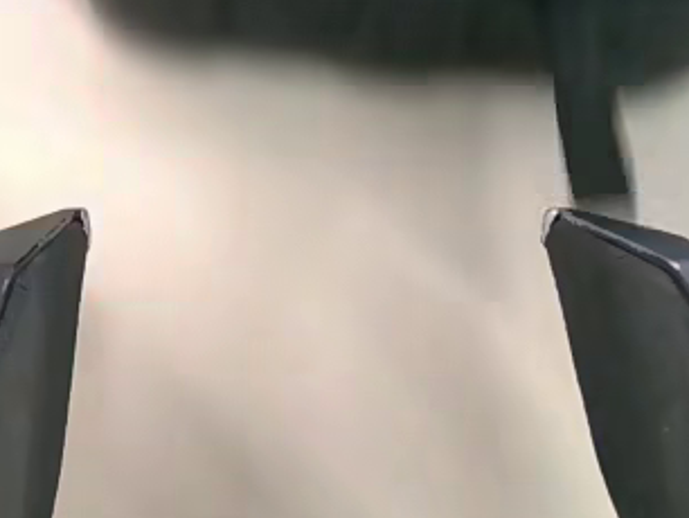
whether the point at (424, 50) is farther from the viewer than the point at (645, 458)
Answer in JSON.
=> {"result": true}
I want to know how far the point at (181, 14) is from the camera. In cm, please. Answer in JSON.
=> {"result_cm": 15.8}
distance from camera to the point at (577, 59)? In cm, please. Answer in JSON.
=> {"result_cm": 15.1}
